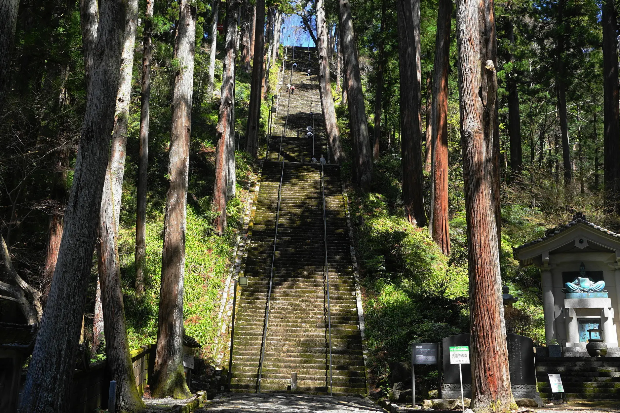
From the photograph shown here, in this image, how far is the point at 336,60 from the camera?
181 feet

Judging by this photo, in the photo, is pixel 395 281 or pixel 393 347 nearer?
pixel 393 347

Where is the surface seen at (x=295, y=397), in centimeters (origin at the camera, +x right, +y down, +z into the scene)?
(-31, 424, 1197)

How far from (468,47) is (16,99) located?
31.0 ft

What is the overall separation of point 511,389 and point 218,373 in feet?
23.3

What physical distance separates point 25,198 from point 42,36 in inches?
161

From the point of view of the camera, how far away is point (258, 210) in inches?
867

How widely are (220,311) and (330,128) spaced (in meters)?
11.7

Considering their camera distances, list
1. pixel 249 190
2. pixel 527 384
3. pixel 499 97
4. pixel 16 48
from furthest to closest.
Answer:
pixel 499 97, pixel 249 190, pixel 16 48, pixel 527 384

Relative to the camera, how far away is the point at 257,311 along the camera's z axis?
16.1 m

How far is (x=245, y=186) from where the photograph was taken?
79.4ft

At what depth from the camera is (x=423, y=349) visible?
10.4m

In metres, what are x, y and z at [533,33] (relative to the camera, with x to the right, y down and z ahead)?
(10.86, -8.44, 26.06)

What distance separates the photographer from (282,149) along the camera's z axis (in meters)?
30.3

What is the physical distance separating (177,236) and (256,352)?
4800mm

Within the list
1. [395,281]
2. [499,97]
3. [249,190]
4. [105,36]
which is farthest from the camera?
[499,97]

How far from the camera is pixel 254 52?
24.3 m

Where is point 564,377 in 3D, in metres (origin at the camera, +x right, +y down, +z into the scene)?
(5.73, 3.85, 12.08)

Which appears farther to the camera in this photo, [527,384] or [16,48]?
[16,48]

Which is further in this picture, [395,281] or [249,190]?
[249,190]

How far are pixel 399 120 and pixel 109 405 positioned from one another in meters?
28.1

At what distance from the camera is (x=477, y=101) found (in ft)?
30.7

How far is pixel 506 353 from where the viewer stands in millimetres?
8490
